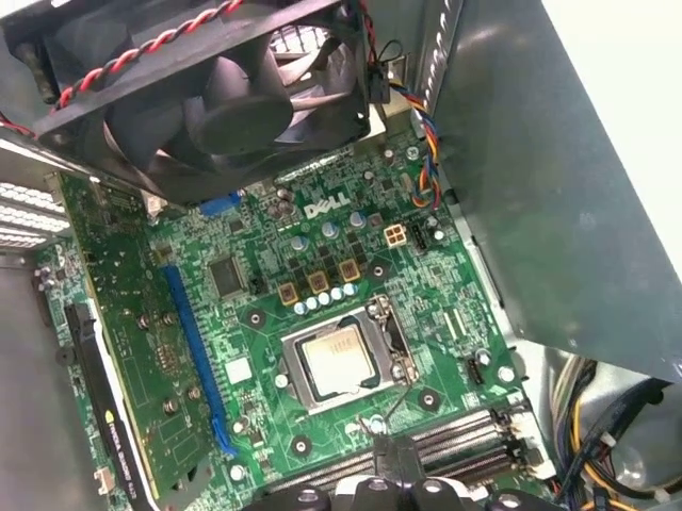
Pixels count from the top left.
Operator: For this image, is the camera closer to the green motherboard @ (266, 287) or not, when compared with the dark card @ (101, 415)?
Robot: no
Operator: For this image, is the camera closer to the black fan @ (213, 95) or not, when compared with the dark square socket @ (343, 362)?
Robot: yes
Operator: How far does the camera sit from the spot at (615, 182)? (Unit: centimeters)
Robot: 10 cm
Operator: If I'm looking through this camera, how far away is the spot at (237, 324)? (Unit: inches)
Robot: 9 in
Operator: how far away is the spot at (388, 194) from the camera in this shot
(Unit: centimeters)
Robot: 24 cm
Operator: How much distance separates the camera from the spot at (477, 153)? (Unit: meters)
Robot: 0.19 m
